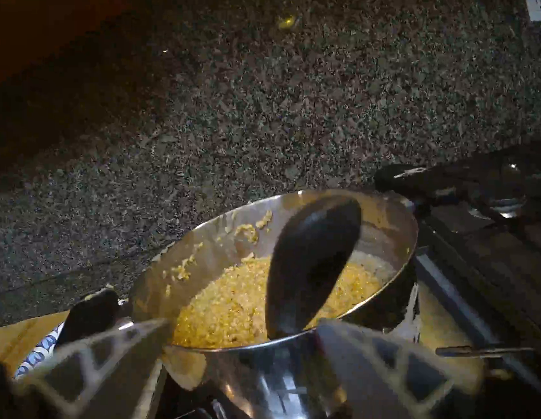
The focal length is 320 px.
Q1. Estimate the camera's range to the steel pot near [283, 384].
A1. 5.4 inches, roughly.

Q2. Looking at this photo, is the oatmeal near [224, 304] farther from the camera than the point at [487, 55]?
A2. nope

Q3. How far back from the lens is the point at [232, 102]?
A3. 22.8 inches.

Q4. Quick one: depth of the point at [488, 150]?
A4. 24.0 inches or so.

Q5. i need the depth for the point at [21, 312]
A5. About 22.7 inches from the camera.

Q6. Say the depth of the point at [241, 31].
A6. Depth: 21.2 inches.

